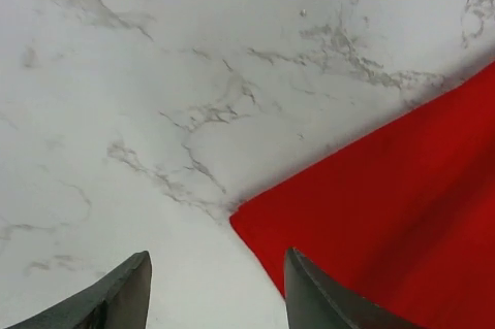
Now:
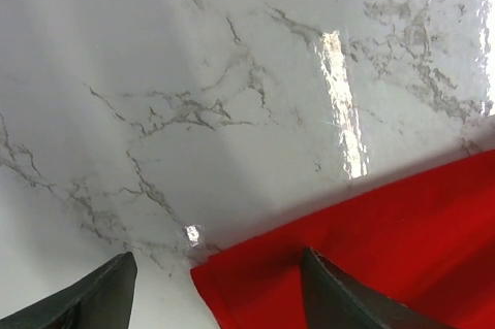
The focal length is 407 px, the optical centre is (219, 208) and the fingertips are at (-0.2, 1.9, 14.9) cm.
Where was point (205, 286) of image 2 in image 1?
[241, 230]
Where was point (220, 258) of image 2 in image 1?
[245, 208]
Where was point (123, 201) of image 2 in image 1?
[185, 175]
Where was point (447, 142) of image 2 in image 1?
[392, 104]
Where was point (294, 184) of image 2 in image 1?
[287, 150]
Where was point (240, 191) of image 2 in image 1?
[252, 159]
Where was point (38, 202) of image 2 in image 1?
[140, 181]
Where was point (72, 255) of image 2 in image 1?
[161, 213]
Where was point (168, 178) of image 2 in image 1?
[208, 157]
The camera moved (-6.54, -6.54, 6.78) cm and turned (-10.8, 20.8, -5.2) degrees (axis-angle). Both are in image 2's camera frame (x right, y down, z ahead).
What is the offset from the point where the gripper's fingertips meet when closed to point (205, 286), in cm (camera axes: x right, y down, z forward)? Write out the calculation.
Match in image 1: (241, 230)
Lens distortion: small
Without the rotation = (241, 230) rotated by (10.8, -20.8, 5.2) degrees = (90, 146)
Shift in y = 146 - 286 = -140 px
Pixels from centre = 146 - 208 = -62 px
Depth = (focal length * move down - pixels from centre * move ahead) / shift = (407 * (-6.54) - (-62) * 6.78) / (-140) = (-2661.78 - (-420.36)) / (-140) = -2241.42 / (-140) = 16.0 cm
Right of the camera = (x - centre x) * depth / focal length = (205 - 219) * 16.0 / 407 = -0.6 cm
Down from the camera = (y - centre y) * depth / focal length = (286 - 208) * 16.0 / 407 = 3.1 cm
From the fingertips = (right, down, depth) - fingertips = (-0.6, 3.1, 16.0) - (-0.2, 1.9, 14.9) = (-0.4, 1.2, 1.1) cm
Between the fingers? maybe
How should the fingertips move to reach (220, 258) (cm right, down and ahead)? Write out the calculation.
Match in image 1: (245, 208)
Lens distortion: small
Without the rotation = (245, 208) rotated by (10.8, -20.8, 5.2) degrees = (96, 123)
Shift in y = 123 - 258 = -135 px
Pixels from centre = 123 - 208 = -85 px
Depth = (focal length * move down - pixels from centre * move ahead) / shift = (407 * (-6.54) - (-85) * 6.78) / (-135) = (-2661.78 - (-576.3)) / (-135) = -2085.48 / (-135) = 15.4 cm
Right of the camera = (x - centre x) * depth / focal length = (220 - 219) * 15.4 / 407 = 0.0 cm
Down from the camera = (y - centre y) * depth / focal length = (258 - 208) * 15.4 / 407 = 1.9 cm
From the fingertips = (right, down, depth) - fingertips = (0.0, 1.9, 15.4) - (-0.2, 1.9, 14.9) = (0.2, 0.0, 0.5) cm
Between the fingers? yes
